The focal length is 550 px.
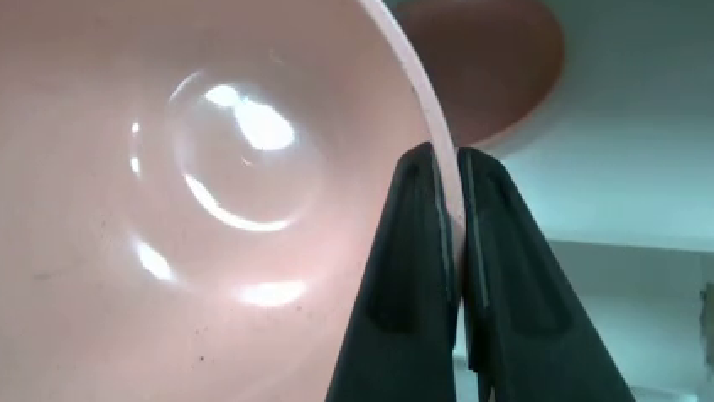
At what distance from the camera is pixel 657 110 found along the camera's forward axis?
34.7cm

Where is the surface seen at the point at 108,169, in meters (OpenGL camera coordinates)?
(-0.081, 0.010, -0.188)

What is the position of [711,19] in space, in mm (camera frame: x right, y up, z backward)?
(256, 131, -369)

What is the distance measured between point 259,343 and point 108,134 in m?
0.083

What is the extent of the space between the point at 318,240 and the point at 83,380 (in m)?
0.082

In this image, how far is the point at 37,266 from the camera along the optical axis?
0.594 ft

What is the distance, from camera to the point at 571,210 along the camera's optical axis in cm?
33.1

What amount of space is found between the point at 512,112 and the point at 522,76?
0.035 meters

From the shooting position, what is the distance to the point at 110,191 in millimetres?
189

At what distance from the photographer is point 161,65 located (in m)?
0.176

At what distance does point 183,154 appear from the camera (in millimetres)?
189

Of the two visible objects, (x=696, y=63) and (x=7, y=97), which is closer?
(x=7, y=97)

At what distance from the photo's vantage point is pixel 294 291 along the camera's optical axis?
0.599ft

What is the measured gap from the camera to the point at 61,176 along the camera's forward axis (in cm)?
18.3

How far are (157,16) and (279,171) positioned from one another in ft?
0.191

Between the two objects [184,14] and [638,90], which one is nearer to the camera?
[184,14]

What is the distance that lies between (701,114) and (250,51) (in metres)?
0.305

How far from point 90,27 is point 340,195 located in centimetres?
8.7

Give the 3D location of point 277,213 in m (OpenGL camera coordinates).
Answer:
(-0.026, -0.004, -0.188)

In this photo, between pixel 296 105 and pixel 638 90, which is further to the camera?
pixel 638 90

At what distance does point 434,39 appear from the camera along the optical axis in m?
0.436
